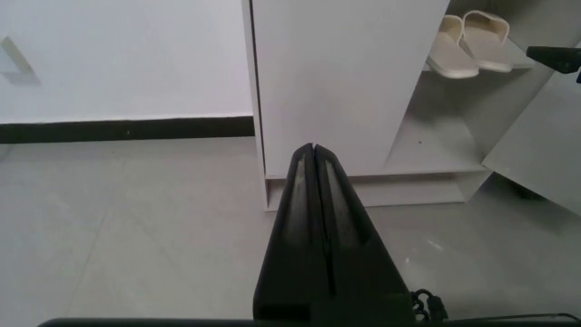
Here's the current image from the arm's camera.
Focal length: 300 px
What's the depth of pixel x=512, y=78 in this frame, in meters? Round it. around 0.49m
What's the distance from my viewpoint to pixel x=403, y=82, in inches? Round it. around 16in
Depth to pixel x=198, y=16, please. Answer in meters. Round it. around 0.55m
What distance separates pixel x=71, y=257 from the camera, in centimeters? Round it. around 58cm
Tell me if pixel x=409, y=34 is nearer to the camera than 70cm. yes
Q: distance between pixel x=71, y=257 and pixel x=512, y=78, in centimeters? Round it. around 88cm
